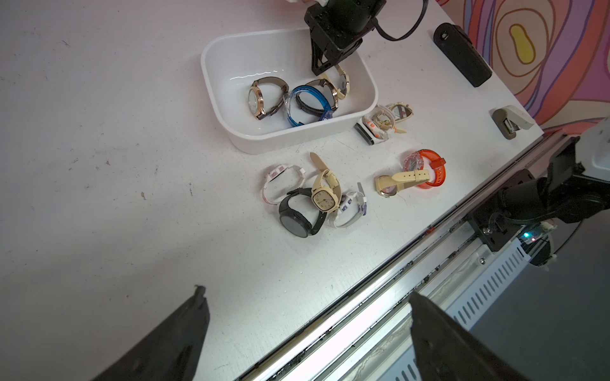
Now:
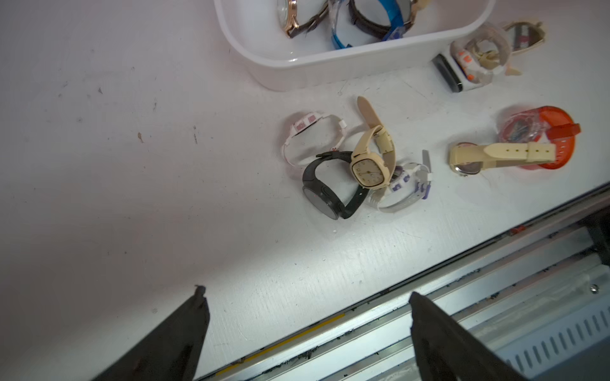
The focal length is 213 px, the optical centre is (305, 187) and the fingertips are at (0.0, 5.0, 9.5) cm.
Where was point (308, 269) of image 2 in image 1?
[290, 282]
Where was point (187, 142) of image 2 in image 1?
[184, 195]
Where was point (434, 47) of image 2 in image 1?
[352, 120]
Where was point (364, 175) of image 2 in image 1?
[322, 203]
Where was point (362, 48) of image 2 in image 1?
[308, 125]
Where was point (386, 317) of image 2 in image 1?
[355, 311]
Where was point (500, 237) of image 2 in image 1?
[421, 237]
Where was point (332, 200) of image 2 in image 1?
[303, 221]
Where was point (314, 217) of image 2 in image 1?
[290, 240]
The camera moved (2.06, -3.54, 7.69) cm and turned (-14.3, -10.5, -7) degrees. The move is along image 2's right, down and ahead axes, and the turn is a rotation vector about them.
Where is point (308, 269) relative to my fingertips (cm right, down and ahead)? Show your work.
Same point in image 1: (290, 282)
Lens distortion: small
Corrected for the turn = (290, 282) rotated by (14.3, 10.5, 7) degrees = (321, 224)
Disparity in y = 224 - 269 = -45 px
Pixels from centre = 224 - 187 = 37 px
Depth = (focal length * move down - pixels from centre * move ahead) / disparity = (213 * (-3.54) - 37 * 7.69) / (-45) = (-754.02 - 284.53) / (-45) = -1038.55 / (-45) = 23.1 cm
Right of the camera ≈ 0.3 cm
Down from the camera ≈ 8.3 cm
From the fingertips = (right, down, depth) - fingertips = (0.3, 8.3, 23.1) - (0.0, 5.0, 9.5) = (0.3, 3.3, 13.6) cm
Between the fingers? no
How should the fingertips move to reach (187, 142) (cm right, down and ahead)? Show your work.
Same point in image 1: (184, 195)
Lens distortion: small
Corrected for the turn = (184, 195) rotated by (14.3, 10.5, 7) degrees = (232, 131)
Disparity in x = 232 - 187 = 45 px
Pixels from centre = 232 - 305 = -73 px
Depth = (focal length * move right - pixels from centre * move ahead) / disparity = (213 * 2.06 - (-73) * 7.69) / 45 = (438.78 - (-561.37)) / 45 = 1000.15 / 45 = 22.2 cm
Right of the camera ≈ -12.3 cm
Down from the camera ≈ -4.4 cm
From the fingertips = (right, down, depth) - fingertips = (-12.3, -4.4, 22.2) - (0.0, 5.0, 9.5) = (-12.3, -9.4, 12.7) cm
Between the fingers? no
